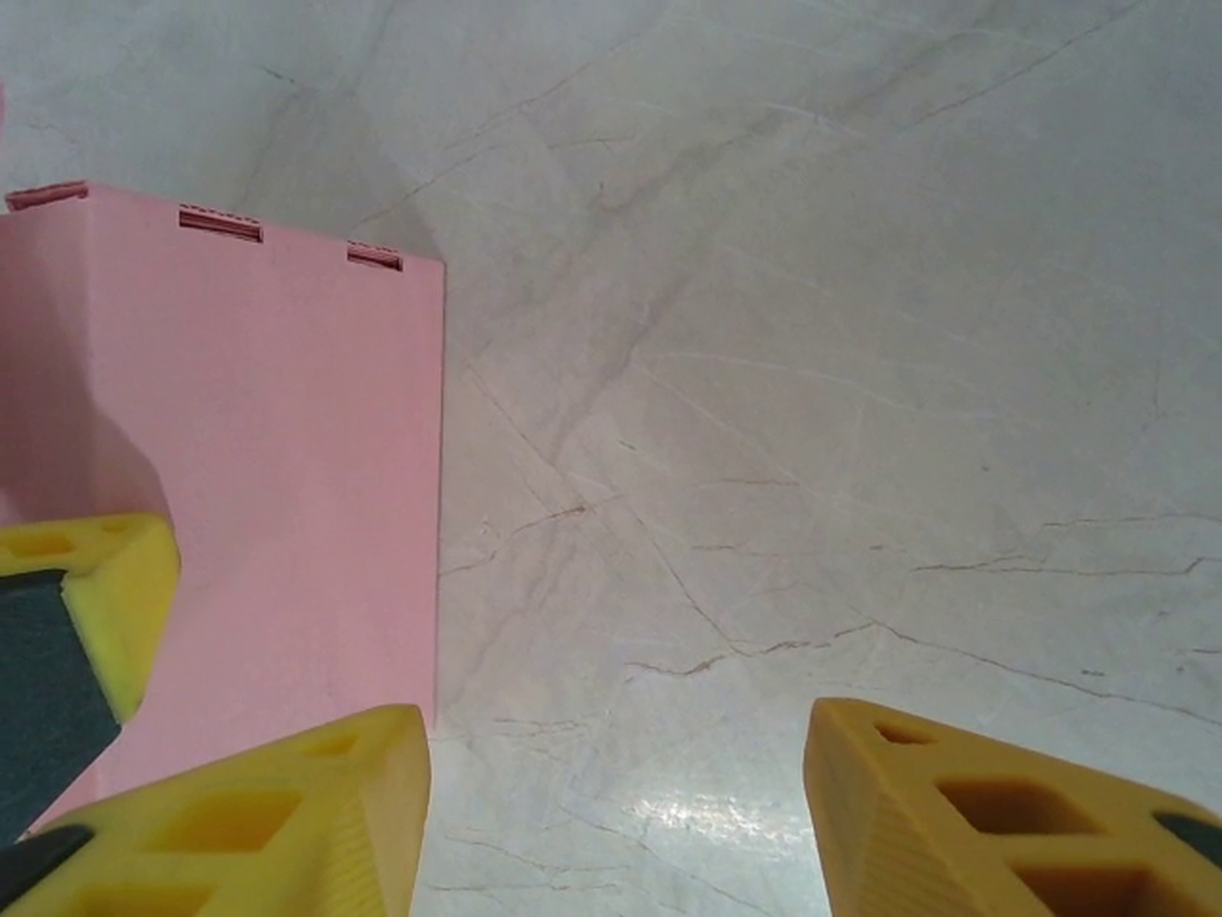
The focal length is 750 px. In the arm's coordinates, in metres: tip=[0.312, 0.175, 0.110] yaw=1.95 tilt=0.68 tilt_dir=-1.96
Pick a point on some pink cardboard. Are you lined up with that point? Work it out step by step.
Pink cardboard: pixel (226, 373)
Going straight down, the gripper lands at: (823, 605)
Gap right in the image ≈ -0.119 m
Gap up in the image ≈ 0.057 m
Image right, in the arm's axes = (cos(yaw), sin(yaw)) = (cos(1.95), sin(1.95)) = (-0.370, 0.929)
Image up, in the arm's axes = (-sin(yaw), cos(yaw)) = (-0.929, -0.370)
Move = gap right · image right + gap up · image up = -0.119 · (-0.370, 0.929) + 0.057 · (-0.929, -0.370) = (-0.009, -0.132) m
New position = tip + move = (0.312, 0.175) + (-0.009, -0.132) = (0.303, 0.043) m
Length of the move = √((-0.009)² + (-0.132)²) = 0.132 m
Lined up (within 0.02 m)? 0.132 ≥ 0.02, so no
